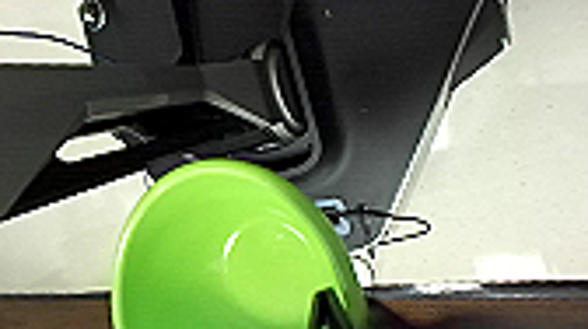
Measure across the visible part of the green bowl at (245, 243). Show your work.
True size ~ 11.5 cm
Opposite edges: (120, 243), (341, 243)
Apparent size = 341 - 120 = 221 px
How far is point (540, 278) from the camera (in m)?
0.652
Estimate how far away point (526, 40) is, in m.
0.568
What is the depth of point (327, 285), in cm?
16.3
